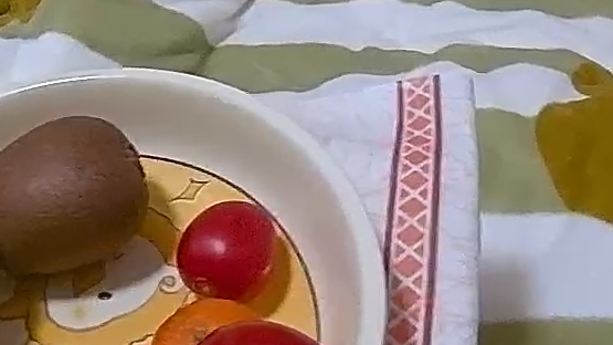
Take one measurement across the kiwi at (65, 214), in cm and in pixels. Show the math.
Actual span: about 4.9 cm
Endpoints: (40, 125), (80, 266)
Apparent span = sqrt((80 - 40)^2 + (266 - 125)^2) = 147 px
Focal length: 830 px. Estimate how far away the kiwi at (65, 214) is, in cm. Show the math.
Distance = focal length * actual span / apparent span = 830 * 4.9 / 147 = 27.7 cm
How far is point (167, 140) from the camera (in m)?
0.299
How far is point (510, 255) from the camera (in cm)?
41.5
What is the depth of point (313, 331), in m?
0.247
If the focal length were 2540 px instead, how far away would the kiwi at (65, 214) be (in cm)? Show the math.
Distance = focal length * actual span / apparent span = 2540 * 4.9 / 147 = 84.7 cm
